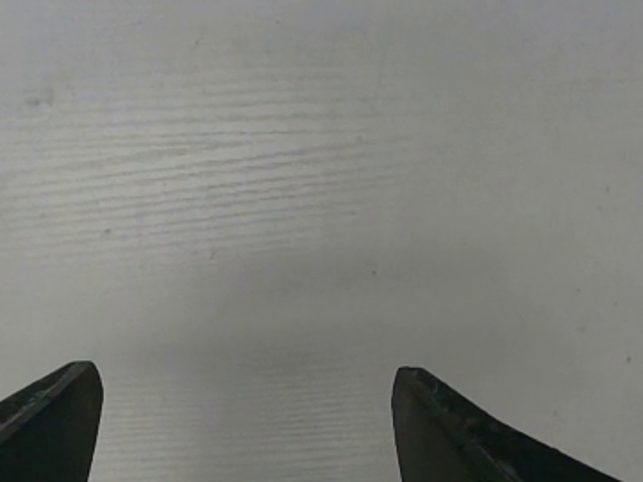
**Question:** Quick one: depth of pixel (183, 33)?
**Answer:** The camera is 29 cm from pixel (183, 33).

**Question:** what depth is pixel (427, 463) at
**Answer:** 12 cm from the camera.

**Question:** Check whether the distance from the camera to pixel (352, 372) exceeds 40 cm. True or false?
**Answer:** false

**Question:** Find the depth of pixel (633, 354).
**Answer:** Around 31 cm.

